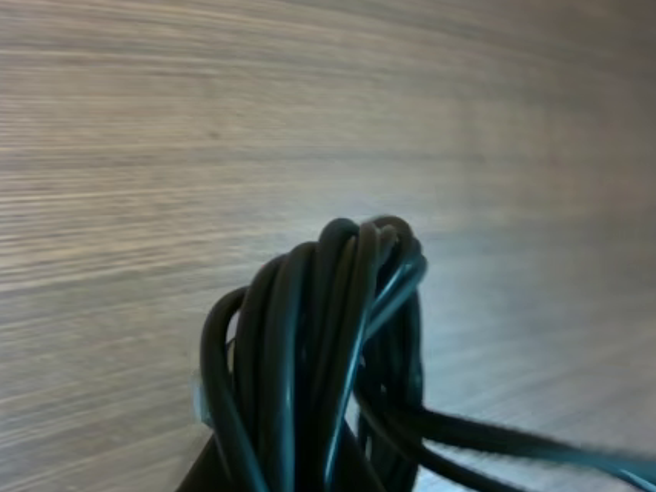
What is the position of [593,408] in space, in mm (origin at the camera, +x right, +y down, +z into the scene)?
(218, 133, 426)

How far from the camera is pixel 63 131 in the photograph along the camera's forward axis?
224 mm

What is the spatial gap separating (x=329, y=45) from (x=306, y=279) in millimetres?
267

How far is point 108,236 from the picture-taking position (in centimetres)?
22.9

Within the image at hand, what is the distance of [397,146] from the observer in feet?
1.123

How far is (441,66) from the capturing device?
37.9 centimetres

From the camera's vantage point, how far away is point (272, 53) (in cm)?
29.6

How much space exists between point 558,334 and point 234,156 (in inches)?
11.76

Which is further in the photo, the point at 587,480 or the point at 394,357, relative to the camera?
the point at 587,480

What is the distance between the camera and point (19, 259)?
0.206 m

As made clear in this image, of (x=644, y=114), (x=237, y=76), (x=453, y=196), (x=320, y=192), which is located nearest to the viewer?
(x=237, y=76)

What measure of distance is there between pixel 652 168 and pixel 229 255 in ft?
1.584

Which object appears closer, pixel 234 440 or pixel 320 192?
pixel 234 440

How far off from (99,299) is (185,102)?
11.2 cm

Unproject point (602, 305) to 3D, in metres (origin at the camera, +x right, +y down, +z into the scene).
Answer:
(0.239, 0.052, 0.455)

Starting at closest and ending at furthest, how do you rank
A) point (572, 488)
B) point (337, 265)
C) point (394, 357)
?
point (337, 265) → point (394, 357) → point (572, 488)

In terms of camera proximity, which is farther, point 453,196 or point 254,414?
point 453,196

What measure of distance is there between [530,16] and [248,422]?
0.485 metres

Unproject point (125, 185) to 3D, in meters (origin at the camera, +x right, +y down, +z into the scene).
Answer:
(-0.099, -0.030, 0.236)

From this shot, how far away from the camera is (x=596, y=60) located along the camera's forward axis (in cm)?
50.9

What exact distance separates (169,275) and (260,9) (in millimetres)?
169

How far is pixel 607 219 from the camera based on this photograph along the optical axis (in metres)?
0.478

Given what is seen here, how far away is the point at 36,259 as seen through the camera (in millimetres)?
210
